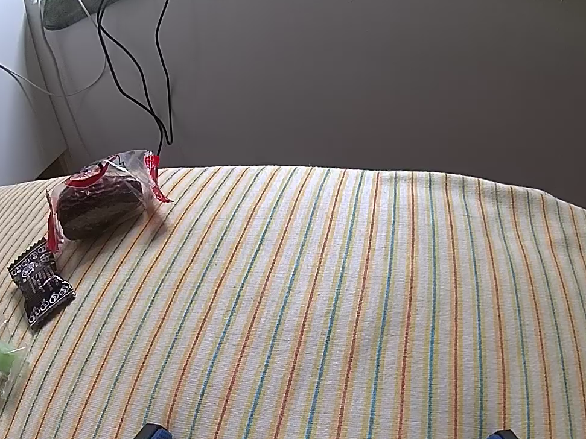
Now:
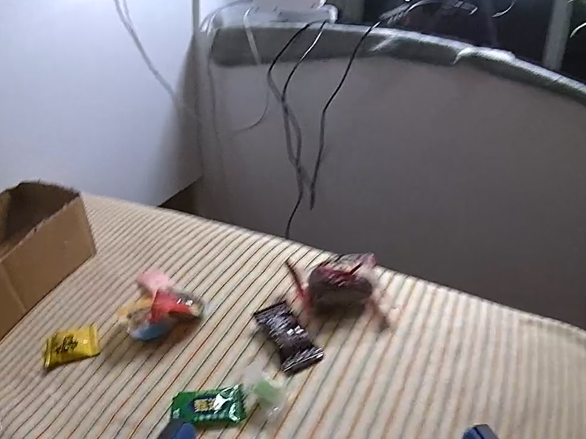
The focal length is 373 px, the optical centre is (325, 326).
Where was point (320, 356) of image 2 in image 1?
[70, 295]
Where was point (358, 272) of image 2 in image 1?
[109, 176]
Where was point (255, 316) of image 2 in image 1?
[11, 270]
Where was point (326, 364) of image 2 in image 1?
[76, 305]
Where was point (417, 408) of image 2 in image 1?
[183, 340]
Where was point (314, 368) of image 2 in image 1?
[62, 314]
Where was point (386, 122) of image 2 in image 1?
[226, 27]
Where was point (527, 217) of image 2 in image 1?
[415, 90]
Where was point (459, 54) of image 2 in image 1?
out of view
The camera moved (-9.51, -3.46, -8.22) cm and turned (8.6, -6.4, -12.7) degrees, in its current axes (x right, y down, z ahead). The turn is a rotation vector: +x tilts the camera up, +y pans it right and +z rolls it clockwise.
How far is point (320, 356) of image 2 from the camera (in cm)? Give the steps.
Same point in image 1: (70, 295)
Lens distortion: too large to triangulate
Estimated depth ≈ 23.9 cm
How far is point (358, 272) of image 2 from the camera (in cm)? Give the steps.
Same point in image 1: (109, 176)
Lens distortion: too large to triangulate
Estimated depth ≈ 25.5 cm
